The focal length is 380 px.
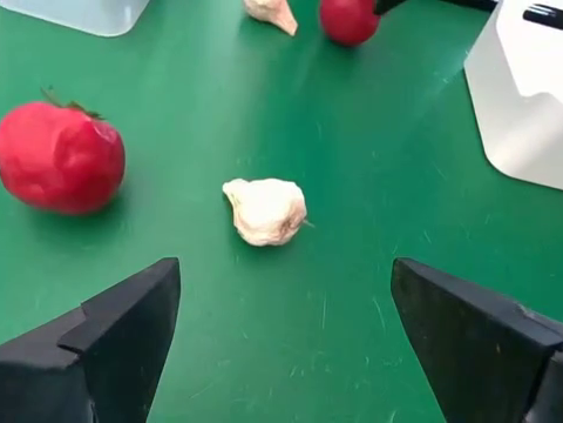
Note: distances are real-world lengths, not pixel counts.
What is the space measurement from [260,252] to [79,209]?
11.6cm

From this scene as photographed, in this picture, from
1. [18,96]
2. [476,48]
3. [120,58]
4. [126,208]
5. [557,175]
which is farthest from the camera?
[476,48]

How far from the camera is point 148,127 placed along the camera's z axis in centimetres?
28.9

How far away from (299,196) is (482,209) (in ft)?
0.60

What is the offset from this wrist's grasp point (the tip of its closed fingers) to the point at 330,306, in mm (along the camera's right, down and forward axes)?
(30, 41, 141)

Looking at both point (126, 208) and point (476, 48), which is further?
point (476, 48)

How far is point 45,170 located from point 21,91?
0.450 feet

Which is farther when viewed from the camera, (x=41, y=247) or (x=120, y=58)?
(x=120, y=58)

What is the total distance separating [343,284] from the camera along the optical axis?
26.1 cm

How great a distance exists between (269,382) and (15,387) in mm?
191

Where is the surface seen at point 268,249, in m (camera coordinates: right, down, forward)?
(-0.010, 0.026, 0.260)

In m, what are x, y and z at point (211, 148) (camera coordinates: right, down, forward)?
(-0.055, -0.049, 0.295)

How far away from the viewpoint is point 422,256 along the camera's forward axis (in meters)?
0.29

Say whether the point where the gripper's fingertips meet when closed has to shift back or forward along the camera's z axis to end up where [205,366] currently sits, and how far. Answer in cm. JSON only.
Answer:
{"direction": "forward", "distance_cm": 10.1}

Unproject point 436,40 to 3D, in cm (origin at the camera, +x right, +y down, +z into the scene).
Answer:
(18.5, -20.5, 47.1)

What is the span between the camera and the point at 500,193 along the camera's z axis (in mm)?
351

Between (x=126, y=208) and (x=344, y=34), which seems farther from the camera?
(x=344, y=34)

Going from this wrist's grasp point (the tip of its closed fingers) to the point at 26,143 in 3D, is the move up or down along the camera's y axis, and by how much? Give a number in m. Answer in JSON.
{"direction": "up", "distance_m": 0.056}

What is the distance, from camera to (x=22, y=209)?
229 mm

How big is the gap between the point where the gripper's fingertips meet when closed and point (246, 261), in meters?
0.14

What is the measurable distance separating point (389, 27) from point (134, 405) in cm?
48.9

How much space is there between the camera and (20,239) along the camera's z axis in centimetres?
21.9

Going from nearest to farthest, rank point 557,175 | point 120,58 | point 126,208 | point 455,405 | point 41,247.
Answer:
point 455,405
point 41,247
point 126,208
point 120,58
point 557,175

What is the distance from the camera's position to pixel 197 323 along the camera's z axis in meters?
0.22

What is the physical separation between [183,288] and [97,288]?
5.0cm

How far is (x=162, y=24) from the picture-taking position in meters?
0.36

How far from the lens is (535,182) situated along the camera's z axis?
0.36 meters
